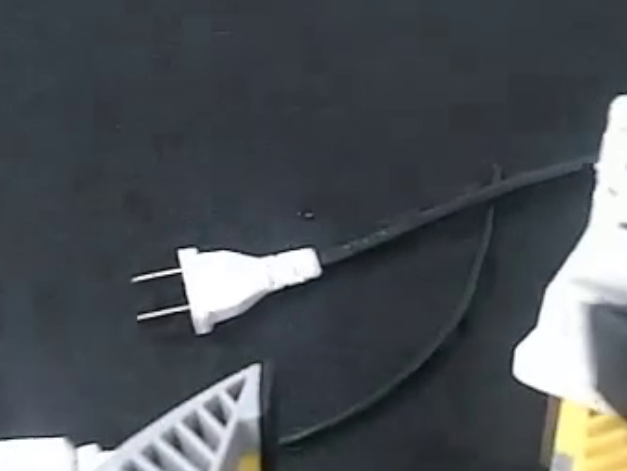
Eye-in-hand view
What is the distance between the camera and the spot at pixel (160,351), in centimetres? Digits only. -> 24.9
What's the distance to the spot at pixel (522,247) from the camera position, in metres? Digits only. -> 0.261
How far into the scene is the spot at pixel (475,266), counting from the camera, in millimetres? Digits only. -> 258
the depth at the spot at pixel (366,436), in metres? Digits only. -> 0.231
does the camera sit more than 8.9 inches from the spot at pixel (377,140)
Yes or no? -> Yes
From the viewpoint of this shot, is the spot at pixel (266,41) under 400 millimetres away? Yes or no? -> Yes
